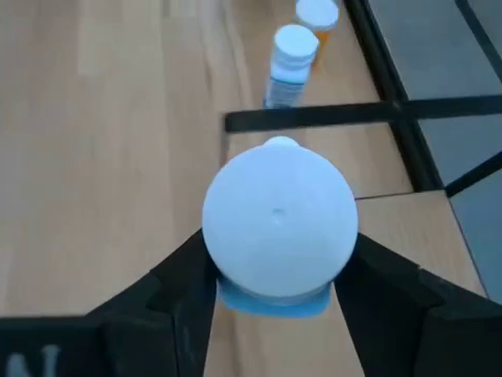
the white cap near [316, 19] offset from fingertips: right: 6.0 cm, up: 9.4 cm, forward: 27.8 cm
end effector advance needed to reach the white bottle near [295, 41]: 23.1 cm
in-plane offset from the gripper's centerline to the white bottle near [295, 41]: right: 3.4 cm, up: 7.2 cm
